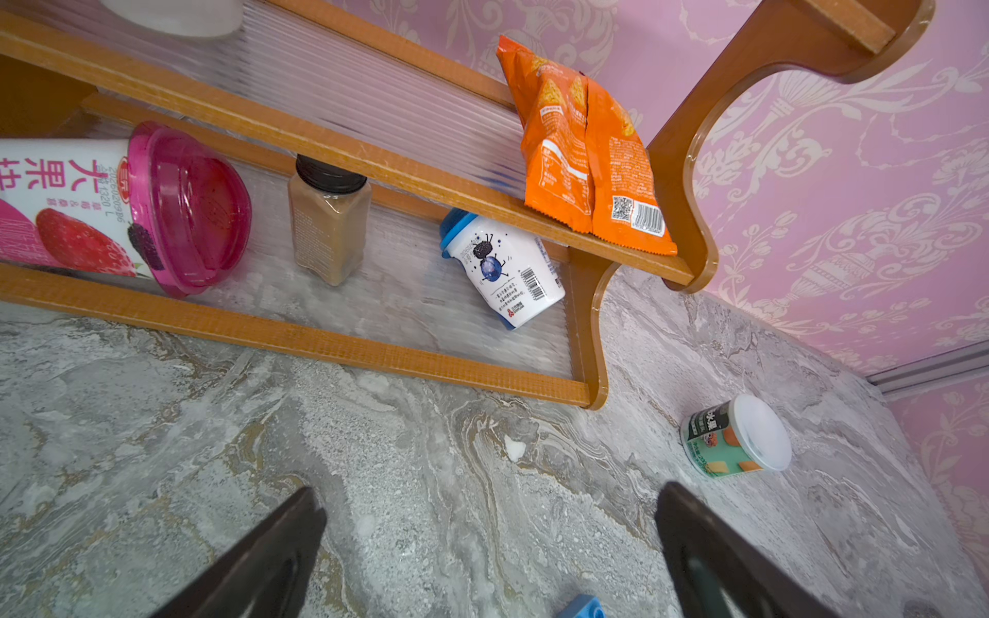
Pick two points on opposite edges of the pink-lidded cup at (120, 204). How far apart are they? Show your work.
Physical span ≈ 8.5 cm
Endpoints: (105, 272), (138, 126)
Apparent span = sqrt((138 - 105)^2 + (272 - 126)^2) = 150 px
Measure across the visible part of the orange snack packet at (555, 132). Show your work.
Physical span ≈ 11.2 cm
Endpoints: (541, 57), (573, 229)
Apparent span = sqrt((573 - 541)^2 + (229 - 57)^2) = 175 px
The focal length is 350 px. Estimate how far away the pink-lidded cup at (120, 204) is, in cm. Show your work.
Distance from the camera = focal length * physical span / apparent span = 350 * 8.5 / 150 = 19.8 cm
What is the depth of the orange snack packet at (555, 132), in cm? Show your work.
Distance from the camera = focal length * physical span / apparent span = 350 * 11.2 / 175 = 22.4 cm
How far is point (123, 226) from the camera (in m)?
0.194
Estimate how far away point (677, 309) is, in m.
0.508
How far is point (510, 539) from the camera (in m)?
0.261
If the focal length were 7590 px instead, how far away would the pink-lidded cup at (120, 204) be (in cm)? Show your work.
Distance from the camera = focal length * physical span / apparent span = 7590 * 8.5 / 150 = 430.1 cm
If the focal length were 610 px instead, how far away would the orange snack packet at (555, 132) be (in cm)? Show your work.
Distance from the camera = focal length * physical span / apparent span = 610 * 11.2 / 175 = 39.0 cm
